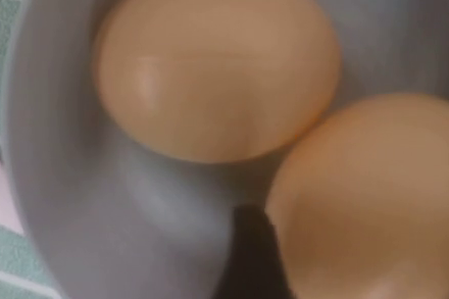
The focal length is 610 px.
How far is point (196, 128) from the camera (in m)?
0.13
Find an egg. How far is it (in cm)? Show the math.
Location: (217, 57)
Edges: (93, 62), (340, 62)
Size in pixels = 340 - 93 = 247 px
Actual size ≈ 5.2 cm
Depth = focal length · actual size / size in pixels = 610 · 5.2 / 247 = 12.8 cm
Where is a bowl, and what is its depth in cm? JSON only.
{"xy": [127, 223], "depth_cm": 15.5}
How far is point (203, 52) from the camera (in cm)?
12.3
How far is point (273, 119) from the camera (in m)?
0.13
